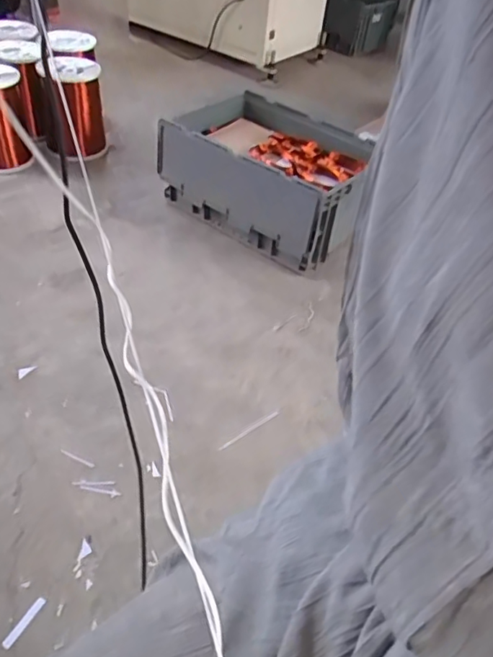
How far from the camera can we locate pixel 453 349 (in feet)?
0.671

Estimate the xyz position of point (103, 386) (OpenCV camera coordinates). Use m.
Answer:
(-0.326, 0.132, 1.284)

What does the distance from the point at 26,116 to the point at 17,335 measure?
1301 millimetres

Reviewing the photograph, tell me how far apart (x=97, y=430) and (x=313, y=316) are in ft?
2.160

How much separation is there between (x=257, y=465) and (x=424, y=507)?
0.987m

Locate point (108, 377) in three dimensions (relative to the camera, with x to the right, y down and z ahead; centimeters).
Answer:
(-32.2, 11.5, 131.3)

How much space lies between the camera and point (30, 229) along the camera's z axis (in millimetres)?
1792

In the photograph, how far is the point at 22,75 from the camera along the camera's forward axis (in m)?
2.252

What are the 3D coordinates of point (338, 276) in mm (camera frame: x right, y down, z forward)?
(282, -159, 1688)

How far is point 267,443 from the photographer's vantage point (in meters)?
1.239

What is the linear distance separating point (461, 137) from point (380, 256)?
0.065 m

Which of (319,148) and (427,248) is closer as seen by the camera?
(427,248)

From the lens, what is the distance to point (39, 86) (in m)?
2.301

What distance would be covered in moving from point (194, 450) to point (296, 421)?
254 mm

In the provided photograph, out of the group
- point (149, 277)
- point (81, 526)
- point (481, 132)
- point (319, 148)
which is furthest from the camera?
point (319, 148)

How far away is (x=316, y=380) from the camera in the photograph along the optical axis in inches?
53.50

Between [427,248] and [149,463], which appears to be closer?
[427,248]

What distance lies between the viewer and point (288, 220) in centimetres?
161.9

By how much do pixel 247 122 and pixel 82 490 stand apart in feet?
4.727

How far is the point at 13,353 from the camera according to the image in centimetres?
137.5

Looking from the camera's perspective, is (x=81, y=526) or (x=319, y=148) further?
(x=319, y=148)

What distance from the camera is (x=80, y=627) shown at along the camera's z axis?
930 mm

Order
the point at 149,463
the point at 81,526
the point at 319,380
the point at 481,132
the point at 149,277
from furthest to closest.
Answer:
the point at 149,277
the point at 319,380
the point at 149,463
the point at 81,526
the point at 481,132
